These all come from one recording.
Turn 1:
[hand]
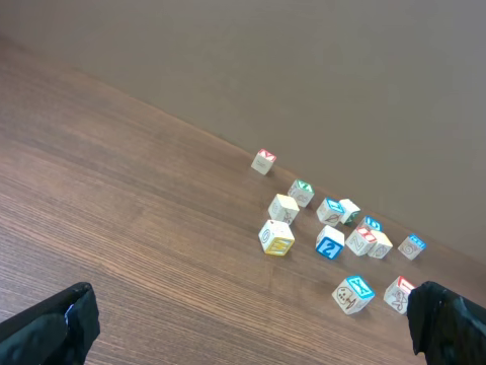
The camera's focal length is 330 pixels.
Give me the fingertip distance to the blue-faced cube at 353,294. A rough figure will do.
Measured at the fingertips, my distance to the blue-faced cube at 353,294 is 31 centimeters.

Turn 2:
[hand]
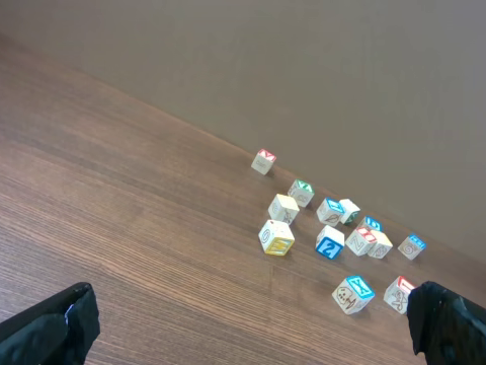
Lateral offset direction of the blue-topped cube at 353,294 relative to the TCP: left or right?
The side of the gripper that the blue-topped cube at 353,294 is on is the right.

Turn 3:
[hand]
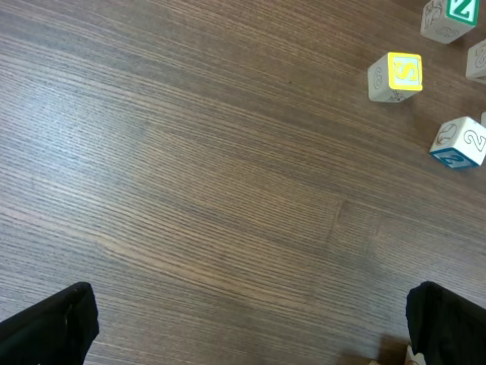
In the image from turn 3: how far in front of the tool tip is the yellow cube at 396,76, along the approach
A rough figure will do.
For the fingertips to be even with the yellow cube at 396,76, the arm must advance 19 centimeters.

